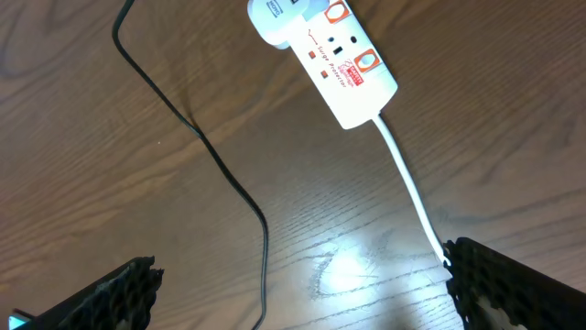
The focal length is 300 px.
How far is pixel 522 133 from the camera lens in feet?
0.926

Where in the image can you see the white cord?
[415, 200]

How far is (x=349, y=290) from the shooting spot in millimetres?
349

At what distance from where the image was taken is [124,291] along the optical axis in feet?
0.272

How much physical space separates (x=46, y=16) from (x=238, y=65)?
26.4 cm

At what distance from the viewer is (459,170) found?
0.984 ft

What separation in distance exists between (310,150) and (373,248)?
131 mm

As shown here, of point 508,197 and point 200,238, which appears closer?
point 508,197

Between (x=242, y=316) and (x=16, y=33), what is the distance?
0.473 metres

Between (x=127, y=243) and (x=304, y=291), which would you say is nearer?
(x=304, y=291)

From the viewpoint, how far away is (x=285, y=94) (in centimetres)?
32.7

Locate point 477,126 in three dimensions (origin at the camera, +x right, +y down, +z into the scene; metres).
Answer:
(0.184, -0.036, 0.290)

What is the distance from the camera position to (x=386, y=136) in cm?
30.3

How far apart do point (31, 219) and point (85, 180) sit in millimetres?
126

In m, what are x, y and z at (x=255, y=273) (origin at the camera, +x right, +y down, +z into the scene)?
(-0.044, 0.138, 0.373)

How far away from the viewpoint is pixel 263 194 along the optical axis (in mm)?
352

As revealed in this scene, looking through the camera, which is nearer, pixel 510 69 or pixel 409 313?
pixel 510 69

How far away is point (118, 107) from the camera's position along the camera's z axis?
37.3 centimetres
